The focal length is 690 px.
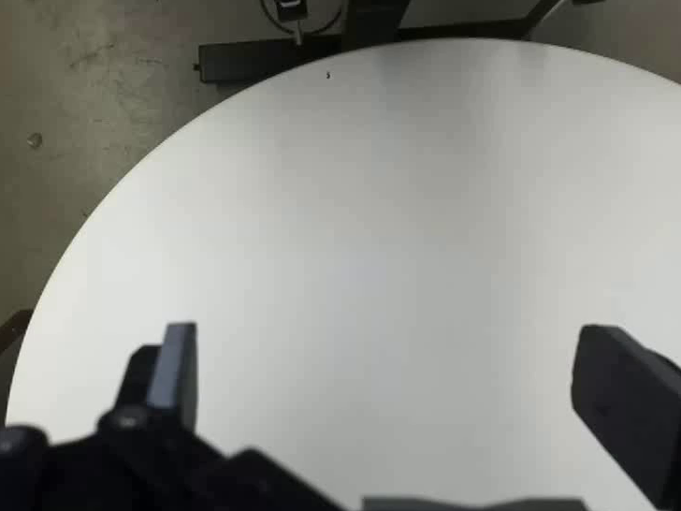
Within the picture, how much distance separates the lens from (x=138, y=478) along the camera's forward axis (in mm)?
100

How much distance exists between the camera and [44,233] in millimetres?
1324

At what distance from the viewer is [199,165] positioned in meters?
0.653

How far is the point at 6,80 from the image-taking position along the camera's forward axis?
1282 millimetres

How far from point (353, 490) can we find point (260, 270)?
24.8 cm

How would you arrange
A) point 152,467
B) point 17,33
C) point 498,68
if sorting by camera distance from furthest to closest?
point 17,33
point 498,68
point 152,467

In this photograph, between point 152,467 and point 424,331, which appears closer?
point 152,467

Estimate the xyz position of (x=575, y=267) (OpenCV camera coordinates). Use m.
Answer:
(0.216, 0.012, 0.673)

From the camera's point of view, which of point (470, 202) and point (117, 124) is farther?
point (117, 124)

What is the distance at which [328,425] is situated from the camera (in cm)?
69.6

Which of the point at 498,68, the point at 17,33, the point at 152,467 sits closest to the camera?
the point at 152,467

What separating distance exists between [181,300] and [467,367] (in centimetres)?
28.9

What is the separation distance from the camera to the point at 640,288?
0.676 meters

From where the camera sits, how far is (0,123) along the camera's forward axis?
4.238 ft

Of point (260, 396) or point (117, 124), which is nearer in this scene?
point (260, 396)

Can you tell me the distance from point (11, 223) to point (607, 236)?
1.115 meters

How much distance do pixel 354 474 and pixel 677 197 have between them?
40.0 cm

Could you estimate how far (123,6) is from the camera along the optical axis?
4.175 feet

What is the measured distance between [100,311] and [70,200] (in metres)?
0.730

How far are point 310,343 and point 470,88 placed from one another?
28.2 centimetres

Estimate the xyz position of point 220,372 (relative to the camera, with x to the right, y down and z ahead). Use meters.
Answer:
(-0.122, 0.119, 0.685)

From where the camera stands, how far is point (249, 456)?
9.7 cm

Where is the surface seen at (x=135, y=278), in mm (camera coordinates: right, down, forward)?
(-205, 23, 667)
